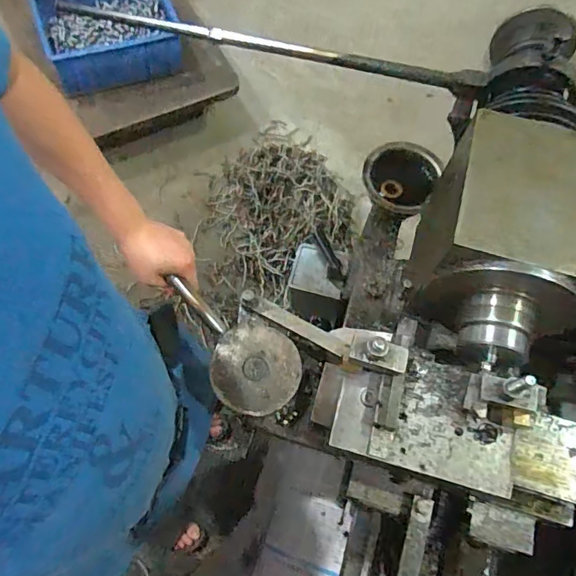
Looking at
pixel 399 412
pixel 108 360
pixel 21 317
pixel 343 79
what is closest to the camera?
pixel 21 317

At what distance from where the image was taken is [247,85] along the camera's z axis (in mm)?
2092

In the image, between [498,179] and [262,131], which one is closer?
[498,179]

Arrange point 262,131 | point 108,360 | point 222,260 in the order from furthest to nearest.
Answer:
point 262,131
point 222,260
point 108,360

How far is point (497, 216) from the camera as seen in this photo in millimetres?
460

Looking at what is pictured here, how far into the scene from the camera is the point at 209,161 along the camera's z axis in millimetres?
1725

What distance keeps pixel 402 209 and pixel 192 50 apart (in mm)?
1136

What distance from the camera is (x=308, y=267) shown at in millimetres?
832

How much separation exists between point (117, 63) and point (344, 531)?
1521mm

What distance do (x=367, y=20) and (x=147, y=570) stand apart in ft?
6.52

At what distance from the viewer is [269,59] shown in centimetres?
206.5

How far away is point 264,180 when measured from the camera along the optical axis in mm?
1594

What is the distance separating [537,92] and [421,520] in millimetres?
508

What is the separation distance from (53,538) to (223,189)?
4.811 ft

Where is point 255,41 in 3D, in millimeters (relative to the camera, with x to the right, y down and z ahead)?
(-47, -350, 683)

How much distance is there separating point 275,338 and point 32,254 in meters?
0.31

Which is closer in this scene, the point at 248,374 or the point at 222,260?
the point at 248,374

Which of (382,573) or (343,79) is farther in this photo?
(343,79)

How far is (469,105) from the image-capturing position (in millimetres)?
629

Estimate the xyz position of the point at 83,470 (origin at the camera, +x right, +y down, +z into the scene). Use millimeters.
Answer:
(-135, 120, 303)

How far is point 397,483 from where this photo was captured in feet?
1.65

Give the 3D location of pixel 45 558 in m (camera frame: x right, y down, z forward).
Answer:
(-0.165, 0.184, 0.310)

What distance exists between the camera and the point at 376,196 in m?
0.78
